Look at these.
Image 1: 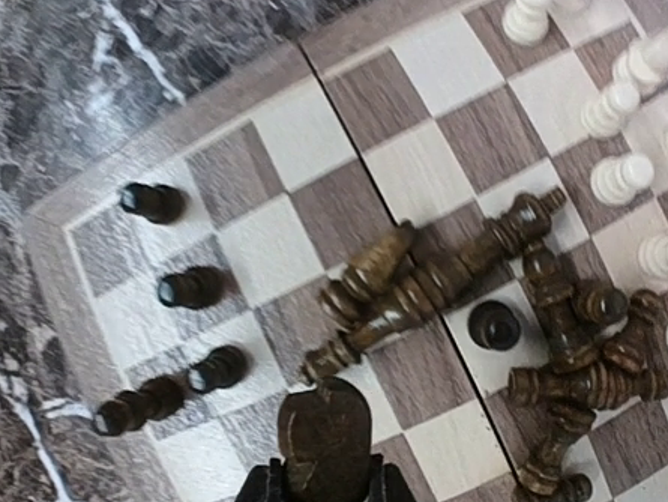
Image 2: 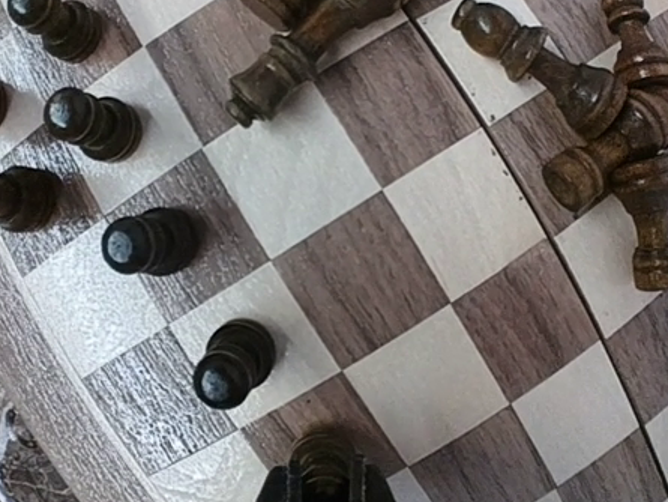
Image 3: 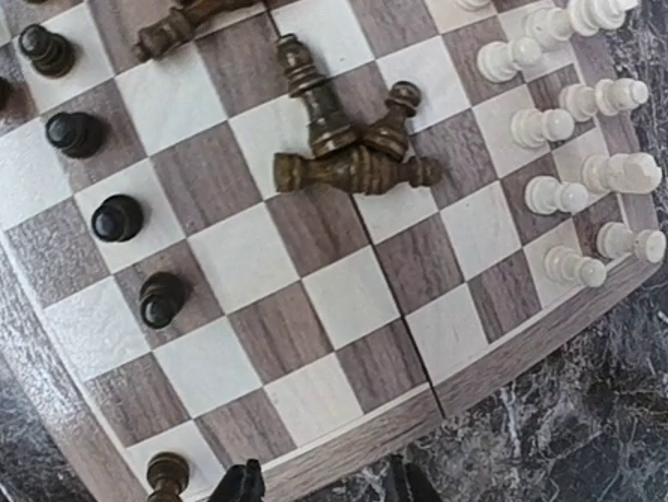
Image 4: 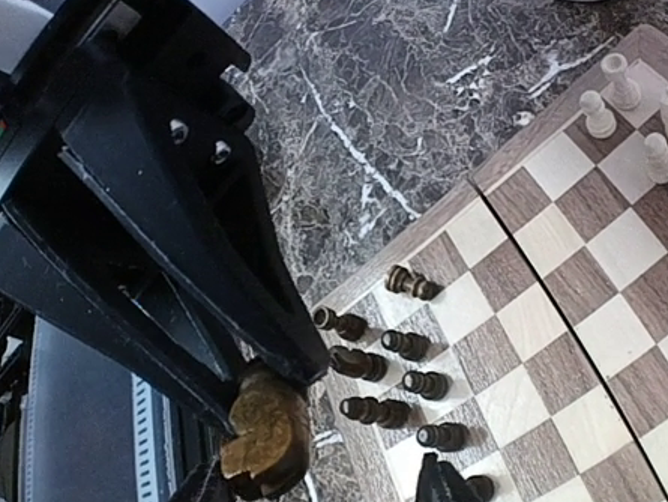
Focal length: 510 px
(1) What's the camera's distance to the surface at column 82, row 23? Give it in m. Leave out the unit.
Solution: 0.104
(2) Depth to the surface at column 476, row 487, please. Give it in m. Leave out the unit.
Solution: 0.218
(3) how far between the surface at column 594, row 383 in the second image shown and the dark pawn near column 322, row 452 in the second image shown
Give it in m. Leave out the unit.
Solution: 0.072
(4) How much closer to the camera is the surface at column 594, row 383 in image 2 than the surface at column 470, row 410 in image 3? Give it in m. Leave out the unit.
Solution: 0.121
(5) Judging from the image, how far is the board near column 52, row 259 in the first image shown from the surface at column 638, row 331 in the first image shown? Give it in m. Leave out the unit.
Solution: 0.224
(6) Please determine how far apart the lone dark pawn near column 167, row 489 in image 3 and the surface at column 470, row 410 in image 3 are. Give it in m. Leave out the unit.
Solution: 0.147
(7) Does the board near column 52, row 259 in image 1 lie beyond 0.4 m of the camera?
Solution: no
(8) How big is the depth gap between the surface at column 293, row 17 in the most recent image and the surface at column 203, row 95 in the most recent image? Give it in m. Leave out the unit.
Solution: 0.421
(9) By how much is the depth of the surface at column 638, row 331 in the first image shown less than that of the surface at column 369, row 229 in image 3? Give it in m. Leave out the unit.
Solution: 0.040
